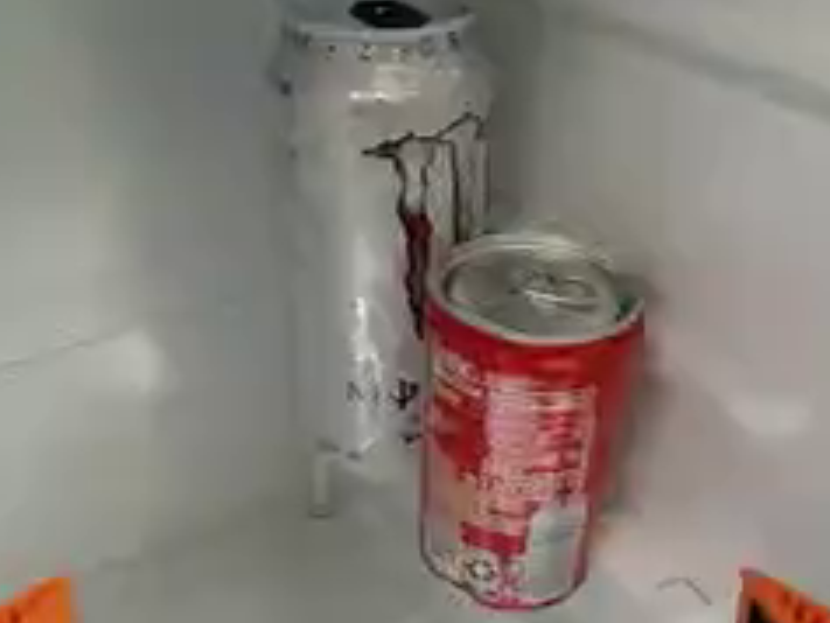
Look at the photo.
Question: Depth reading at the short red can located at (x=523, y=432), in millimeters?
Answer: Looking through the camera, the short red can located at (x=523, y=432) is about 211 mm away.

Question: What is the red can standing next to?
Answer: a taller white can

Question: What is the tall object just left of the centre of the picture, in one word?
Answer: can

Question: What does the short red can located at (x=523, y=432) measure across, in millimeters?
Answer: A gripper closing on the short red can located at (x=523, y=432) needs an opening of about 54 mm.

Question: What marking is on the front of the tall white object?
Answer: a jagged claw-like M logo

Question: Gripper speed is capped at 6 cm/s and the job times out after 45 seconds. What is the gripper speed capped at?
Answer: 6 cm/s

